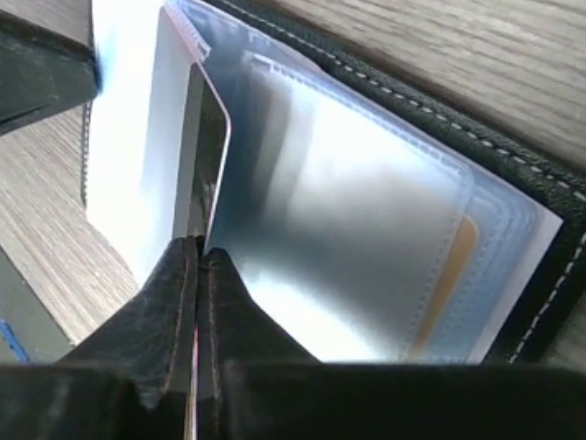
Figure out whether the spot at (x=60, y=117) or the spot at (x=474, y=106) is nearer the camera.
the spot at (x=474, y=106)
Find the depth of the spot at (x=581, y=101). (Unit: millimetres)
I'd estimate 99 millimetres.
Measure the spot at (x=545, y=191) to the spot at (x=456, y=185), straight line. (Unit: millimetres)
It comes to 14 millimetres.
